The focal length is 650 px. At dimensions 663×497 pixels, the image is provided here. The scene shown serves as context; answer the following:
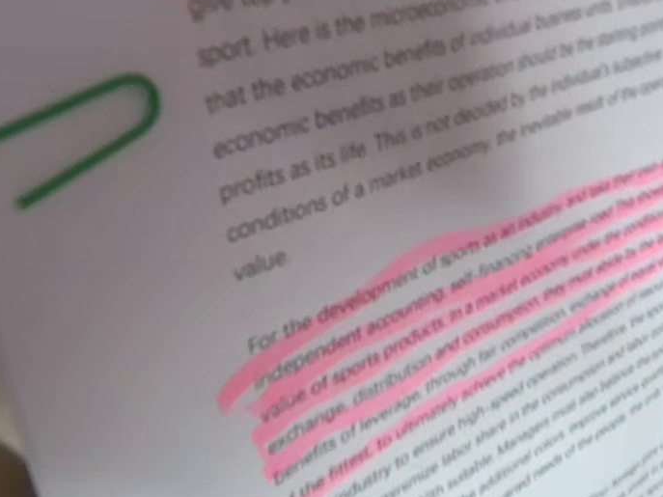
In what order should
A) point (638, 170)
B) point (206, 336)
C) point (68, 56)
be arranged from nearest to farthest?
point (68, 56), point (206, 336), point (638, 170)

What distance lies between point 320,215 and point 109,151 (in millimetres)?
36

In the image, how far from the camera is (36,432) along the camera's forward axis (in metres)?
0.098

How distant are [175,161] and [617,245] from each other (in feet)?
0.357

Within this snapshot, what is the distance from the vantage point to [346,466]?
131 mm

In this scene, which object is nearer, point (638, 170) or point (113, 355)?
point (113, 355)

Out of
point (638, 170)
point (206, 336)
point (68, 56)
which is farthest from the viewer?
point (638, 170)

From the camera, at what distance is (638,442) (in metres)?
0.185

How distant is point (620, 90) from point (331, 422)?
91 millimetres

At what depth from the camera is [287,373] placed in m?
0.118

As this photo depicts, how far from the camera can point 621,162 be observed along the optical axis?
145mm

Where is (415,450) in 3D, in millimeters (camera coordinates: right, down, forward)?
(18, 39, 139)

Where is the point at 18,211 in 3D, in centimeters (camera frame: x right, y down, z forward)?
(-4.0, -0.5, 8.8)

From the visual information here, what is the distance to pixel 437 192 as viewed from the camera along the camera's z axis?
0.122 m

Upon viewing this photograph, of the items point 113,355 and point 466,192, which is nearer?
point 113,355

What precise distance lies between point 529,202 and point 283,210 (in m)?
0.057

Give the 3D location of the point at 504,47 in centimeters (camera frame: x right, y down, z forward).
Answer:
(3.3, -3.6, 11.9)

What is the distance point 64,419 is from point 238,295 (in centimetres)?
3.0

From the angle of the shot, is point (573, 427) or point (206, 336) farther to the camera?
point (573, 427)

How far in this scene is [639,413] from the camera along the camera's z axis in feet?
0.591

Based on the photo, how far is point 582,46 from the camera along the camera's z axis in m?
0.128

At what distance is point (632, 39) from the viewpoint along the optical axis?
135 millimetres

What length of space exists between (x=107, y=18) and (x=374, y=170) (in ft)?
0.161
